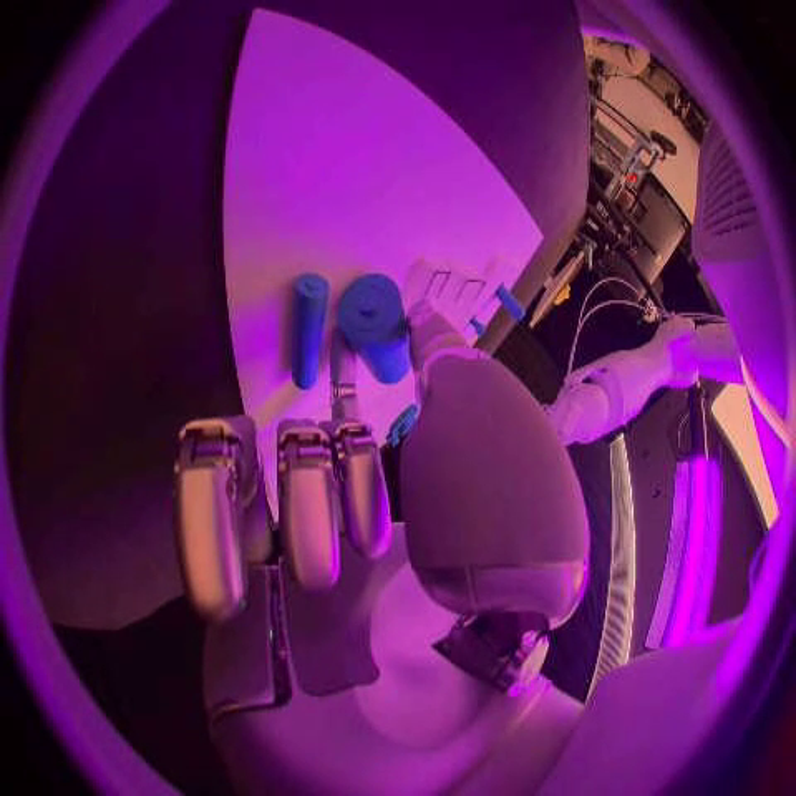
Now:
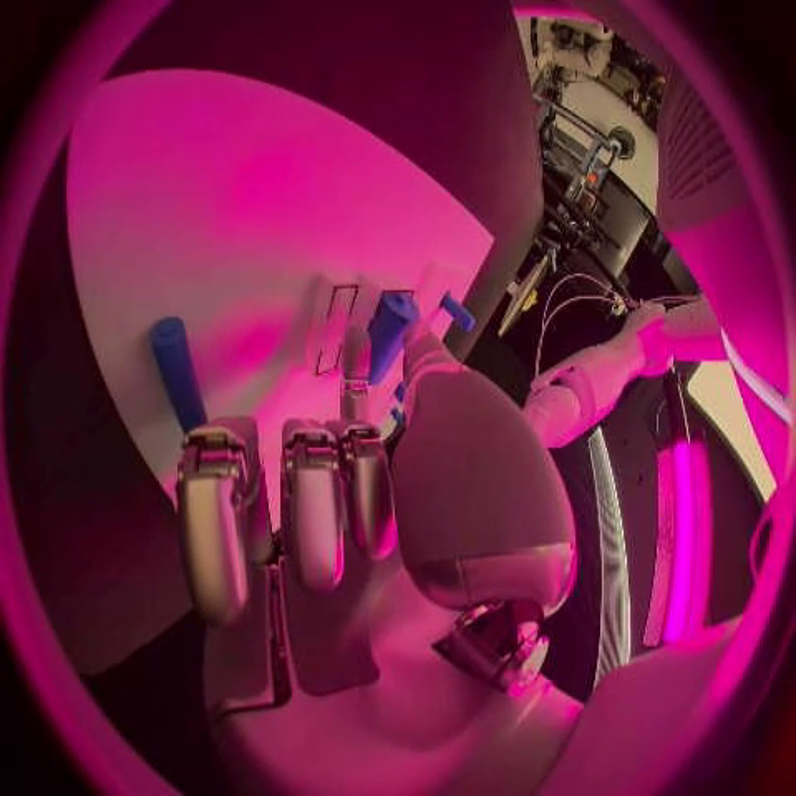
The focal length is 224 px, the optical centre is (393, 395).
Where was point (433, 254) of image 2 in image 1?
[497, 248]
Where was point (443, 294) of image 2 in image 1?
[499, 284]
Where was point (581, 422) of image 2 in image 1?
[608, 422]
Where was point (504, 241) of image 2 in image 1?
[551, 238]
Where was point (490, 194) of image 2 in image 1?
[546, 197]
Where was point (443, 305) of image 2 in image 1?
[497, 295]
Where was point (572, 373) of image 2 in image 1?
[604, 374]
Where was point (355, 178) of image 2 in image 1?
[458, 178]
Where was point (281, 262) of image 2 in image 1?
[395, 241]
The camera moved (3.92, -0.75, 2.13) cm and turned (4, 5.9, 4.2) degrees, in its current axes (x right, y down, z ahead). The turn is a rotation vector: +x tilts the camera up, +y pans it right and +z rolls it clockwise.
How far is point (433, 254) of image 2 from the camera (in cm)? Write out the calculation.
Match in image 1: (497, 248)
Lens distortion: too large to triangulate
Estimated depth ≈ 19.4 cm
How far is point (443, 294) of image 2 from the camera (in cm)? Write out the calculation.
Match in image 1: (499, 284)
Lens distortion: too large to triangulate
Estimated depth ≈ 26.0 cm
